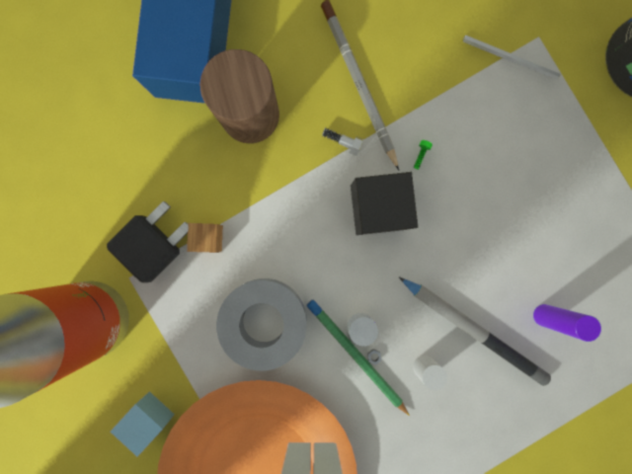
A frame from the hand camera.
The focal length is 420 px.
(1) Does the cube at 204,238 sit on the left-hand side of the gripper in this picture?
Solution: Yes.
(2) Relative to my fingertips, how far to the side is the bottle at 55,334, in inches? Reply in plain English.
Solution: The TCP must translate sideways to align with the bottle at 55,334, by 5.5 inches to the left.
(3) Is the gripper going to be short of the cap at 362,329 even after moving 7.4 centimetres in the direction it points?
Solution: Yes.
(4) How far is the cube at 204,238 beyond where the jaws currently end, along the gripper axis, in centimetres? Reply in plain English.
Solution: The forward distance from the fingertips along the tool axis to the cube at 204,238 is 16.8 centimetres.
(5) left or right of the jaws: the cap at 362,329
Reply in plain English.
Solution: From the hand's current position, the cap at 362,329 is to the right.
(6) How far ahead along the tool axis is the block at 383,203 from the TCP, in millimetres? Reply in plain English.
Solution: The forward distance from the fingertips along the tool axis to the block at 383,203 is 152 millimetres.
